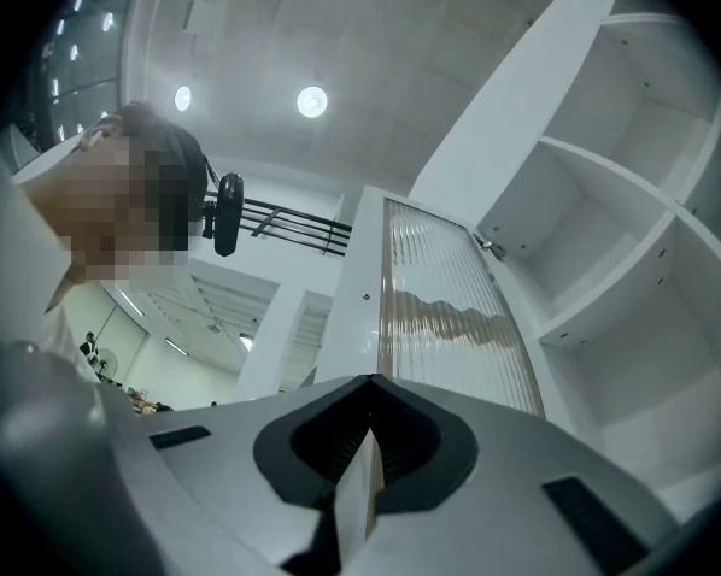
Estimate depth: the point at <504, 217>.
Options: 0.37 m | 0.26 m | 0.52 m | 0.74 m
0.37 m
depth of the point at <403, 159>
Options: 3.62 m | 5.56 m | 8.56 m | 2.35 m
3.62 m
what is distance of the point at <223, 312> to the camera
Options: 4.26 m | 2.37 m
2.37 m
Measure the point at <229, 153> to the point at <223, 312>, straight line.
Options: 0.58 m | 1.89 m | 1.05 m | 3.41 m
3.41 m
Which is closer to the camera if you compare the point at <438, 234> and the point at <330, 282>?
Options: the point at <330, 282> | the point at <438, 234>
the point at <438, 234>
